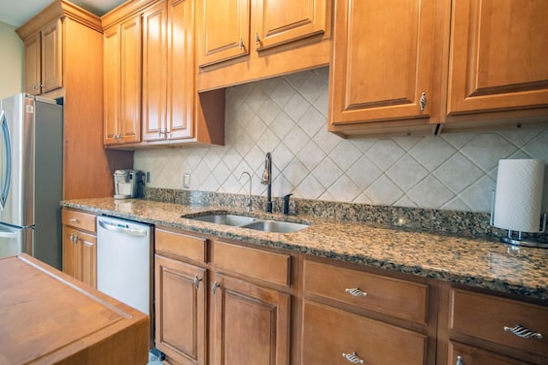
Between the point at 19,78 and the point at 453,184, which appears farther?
the point at 19,78

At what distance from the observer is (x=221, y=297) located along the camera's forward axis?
1.32 meters

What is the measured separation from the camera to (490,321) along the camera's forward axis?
78 centimetres

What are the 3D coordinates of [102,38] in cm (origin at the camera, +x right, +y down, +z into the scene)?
(-159, -133, 246)

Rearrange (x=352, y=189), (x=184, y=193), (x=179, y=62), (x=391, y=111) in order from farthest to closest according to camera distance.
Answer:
(x=184, y=193) > (x=179, y=62) > (x=352, y=189) > (x=391, y=111)

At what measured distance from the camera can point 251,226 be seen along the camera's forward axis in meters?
1.75

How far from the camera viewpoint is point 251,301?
1.22 metres

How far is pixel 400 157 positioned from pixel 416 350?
3.07ft

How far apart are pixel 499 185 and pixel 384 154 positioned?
1.73 ft

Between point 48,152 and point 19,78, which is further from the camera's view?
point 19,78

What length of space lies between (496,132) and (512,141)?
71 mm

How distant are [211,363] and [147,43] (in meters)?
2.29

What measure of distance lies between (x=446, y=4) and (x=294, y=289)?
128 centimetres

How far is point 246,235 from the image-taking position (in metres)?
1.20

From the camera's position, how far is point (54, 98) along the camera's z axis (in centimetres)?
234

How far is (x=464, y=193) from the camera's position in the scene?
133cm

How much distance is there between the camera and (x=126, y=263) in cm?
171

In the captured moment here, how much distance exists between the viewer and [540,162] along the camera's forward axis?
3.48 feet

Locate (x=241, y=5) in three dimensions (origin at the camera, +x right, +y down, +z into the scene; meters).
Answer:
(-0.19, -1.03, 1.58)

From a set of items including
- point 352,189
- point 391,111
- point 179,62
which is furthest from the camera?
point 179,62

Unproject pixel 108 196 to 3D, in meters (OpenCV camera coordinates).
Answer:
(-1.63, 0.14, 2.60)

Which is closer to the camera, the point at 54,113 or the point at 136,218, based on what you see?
the point at 136,218

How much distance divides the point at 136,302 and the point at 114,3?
251 centimetres
